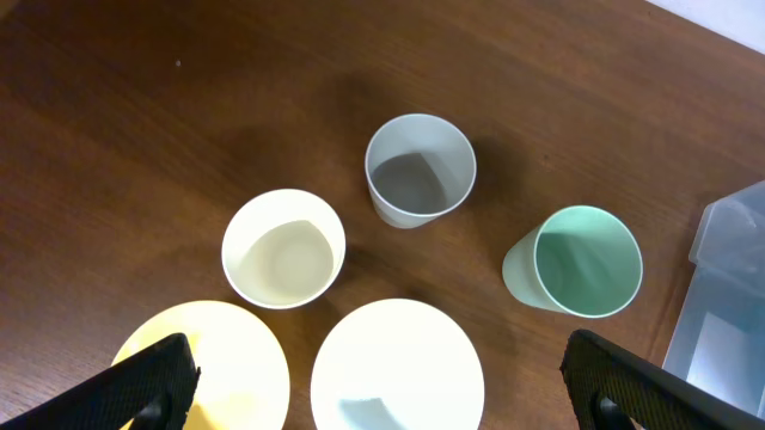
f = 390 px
Could you tell me how far to the left or right the white cup near (421, 157) is from the fingers?
=> 3.2cm to the right.
how much distance between gripper fingers and the green cup near (571, 266)
=> 28.5cm.
What's the forward offset of the white cup near (421, 157) from the fingertips along the tool axis?
=> 24.7cm.
